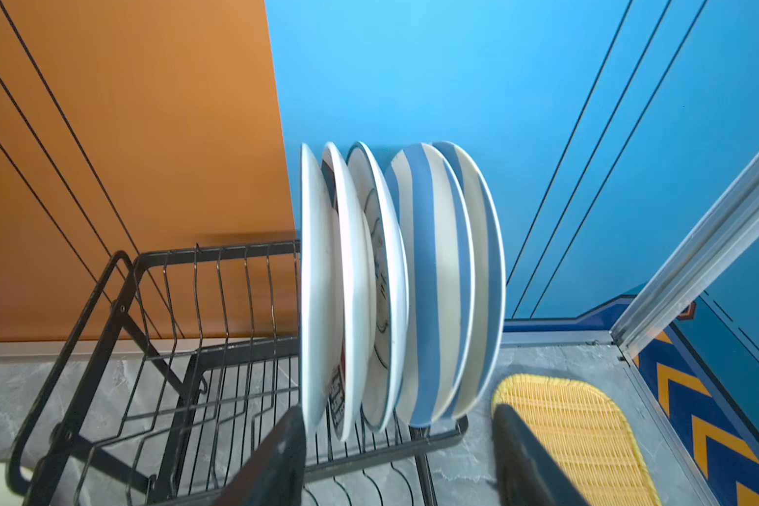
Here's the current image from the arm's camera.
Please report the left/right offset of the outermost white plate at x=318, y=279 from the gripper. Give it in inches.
left: 1.7 in
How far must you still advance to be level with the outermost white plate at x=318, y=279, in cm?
approx. 7.6 cm
